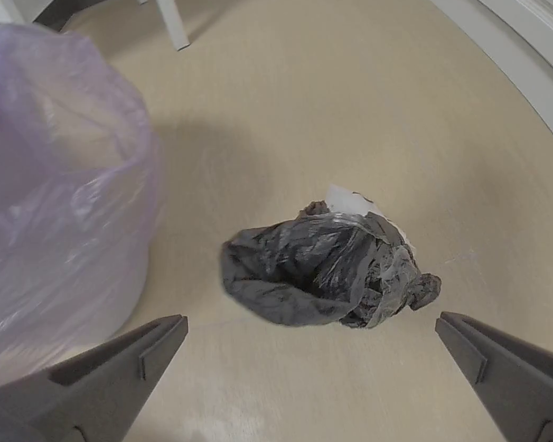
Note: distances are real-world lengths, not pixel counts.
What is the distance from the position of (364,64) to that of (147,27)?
1.709 ft

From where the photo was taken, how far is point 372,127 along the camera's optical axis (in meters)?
0.334

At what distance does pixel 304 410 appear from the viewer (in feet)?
0.735

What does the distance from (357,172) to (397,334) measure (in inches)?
7.19

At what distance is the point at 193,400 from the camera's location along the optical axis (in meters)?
0.238

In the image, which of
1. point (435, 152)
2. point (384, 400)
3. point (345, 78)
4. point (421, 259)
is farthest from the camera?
point (345, 78)

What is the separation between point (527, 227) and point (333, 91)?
32.5 centimetres

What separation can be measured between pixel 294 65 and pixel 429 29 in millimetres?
311

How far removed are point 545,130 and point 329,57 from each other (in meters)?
0.386

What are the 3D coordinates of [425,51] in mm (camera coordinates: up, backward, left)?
(302, -389, -267)

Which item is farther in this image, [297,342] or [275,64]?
[275,64]

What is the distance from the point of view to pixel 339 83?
37.3cm

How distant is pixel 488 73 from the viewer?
35.4 centimetres

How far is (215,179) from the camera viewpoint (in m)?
0.331

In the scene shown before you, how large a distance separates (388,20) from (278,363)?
61.6 cm

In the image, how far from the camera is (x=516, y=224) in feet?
0.842

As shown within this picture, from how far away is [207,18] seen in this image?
50.2 cm

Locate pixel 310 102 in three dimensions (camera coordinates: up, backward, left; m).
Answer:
(0.168, -0.364, -0.046)

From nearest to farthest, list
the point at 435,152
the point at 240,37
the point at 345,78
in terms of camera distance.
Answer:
the point at 435,152, the point at 345,78, the point at 240,37

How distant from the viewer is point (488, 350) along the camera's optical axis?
6.2 centimetres

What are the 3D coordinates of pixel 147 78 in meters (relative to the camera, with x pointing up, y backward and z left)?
(0.250, -0.435, 0.242)

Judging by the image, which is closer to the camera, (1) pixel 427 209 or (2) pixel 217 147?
(1) pixel 427 209
